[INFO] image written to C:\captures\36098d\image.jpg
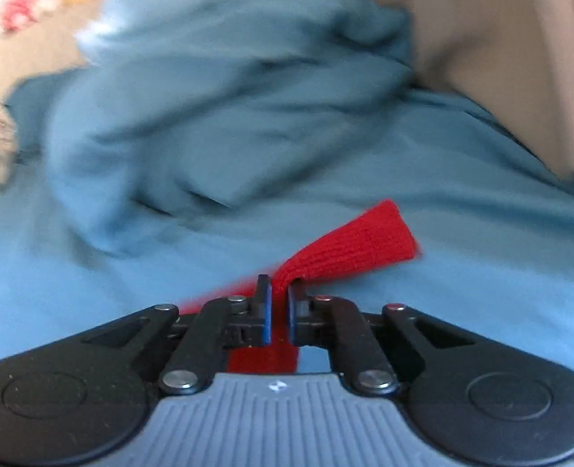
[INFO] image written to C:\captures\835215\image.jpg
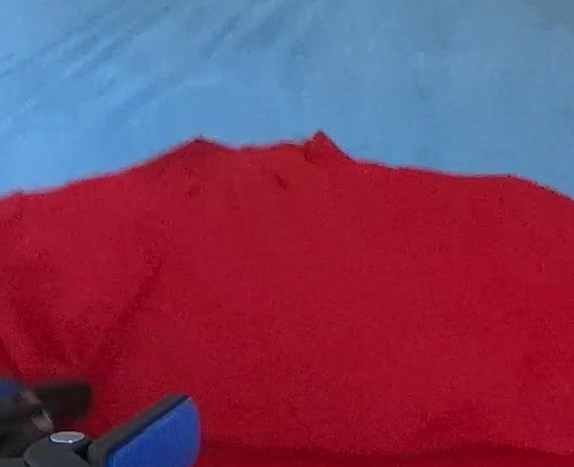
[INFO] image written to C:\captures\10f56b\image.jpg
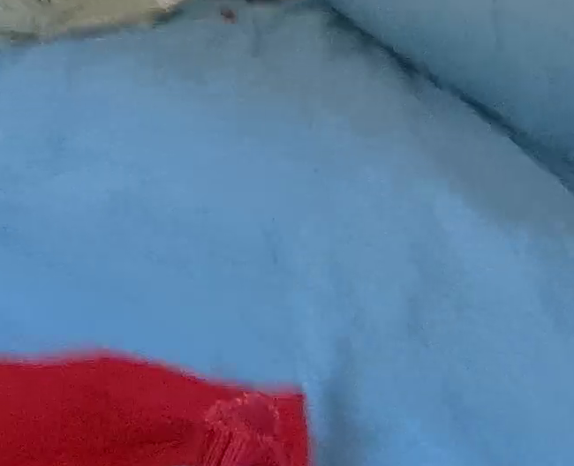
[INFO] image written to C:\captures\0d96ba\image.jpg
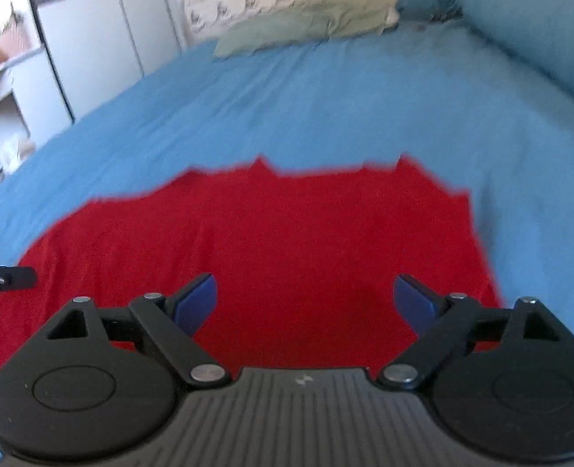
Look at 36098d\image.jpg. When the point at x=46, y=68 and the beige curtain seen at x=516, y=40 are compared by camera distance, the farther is the point at x=46, y=68.
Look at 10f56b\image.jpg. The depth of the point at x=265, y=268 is 32.3 cm.
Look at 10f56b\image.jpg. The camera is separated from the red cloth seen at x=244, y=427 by 14.2 cm.
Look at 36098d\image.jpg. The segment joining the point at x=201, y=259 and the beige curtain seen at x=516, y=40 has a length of 38.0 cm.
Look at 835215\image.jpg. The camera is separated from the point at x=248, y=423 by 22.7 cm.
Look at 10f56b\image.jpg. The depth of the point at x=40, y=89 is 67.2 cm.
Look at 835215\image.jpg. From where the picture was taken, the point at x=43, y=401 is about 23.7 cm away.
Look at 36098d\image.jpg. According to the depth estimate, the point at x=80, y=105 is 25.8 cm from the camera.
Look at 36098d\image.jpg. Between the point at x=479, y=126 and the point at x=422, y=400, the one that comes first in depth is the point at x=422, y=400.
